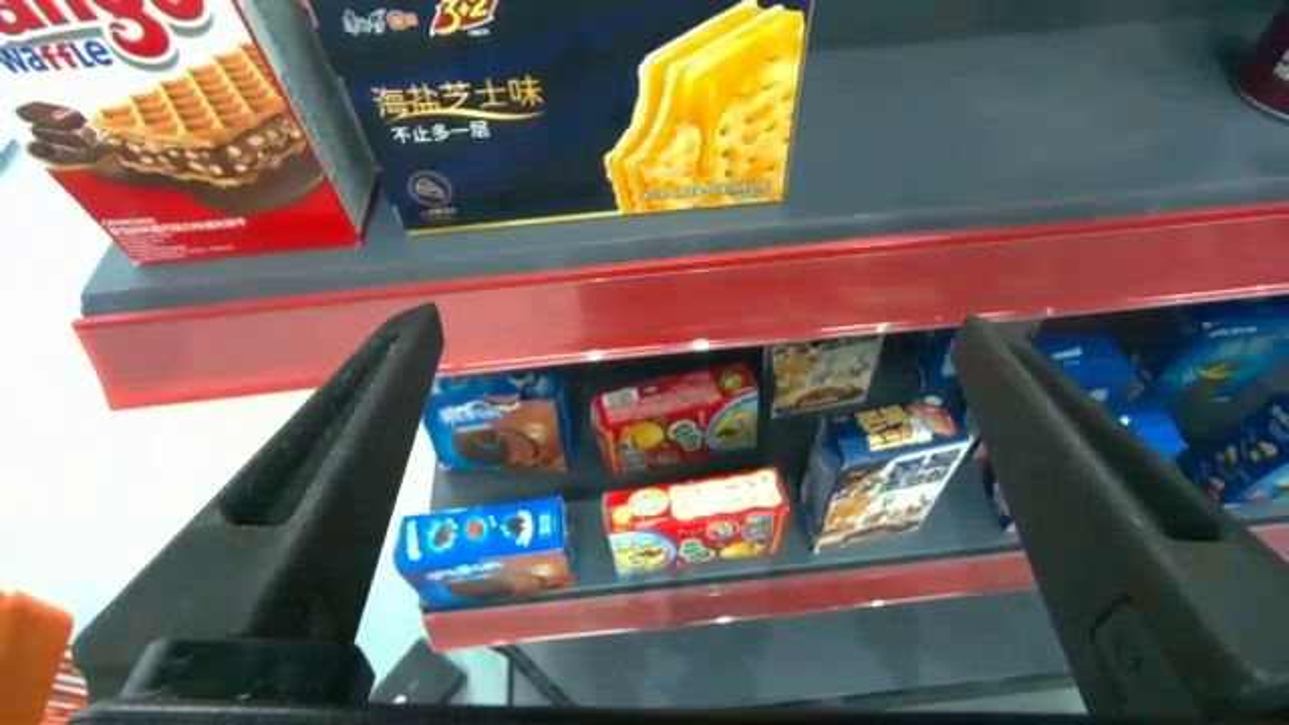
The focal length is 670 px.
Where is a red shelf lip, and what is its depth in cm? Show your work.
Position in the image: (838, 288)
Opposite edges: (680, 257), (690, 350)
Apparent size = sqrt((690 - 680)**2 + (350 - 257)**2) = 94 px
True size ~ 4.0 cm
Depth = focal length * true size / apparent size = 670 * 4.0 / 94 = 28.5 cm
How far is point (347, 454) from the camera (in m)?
0.089
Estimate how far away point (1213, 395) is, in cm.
58.4
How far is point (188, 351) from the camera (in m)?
0.271
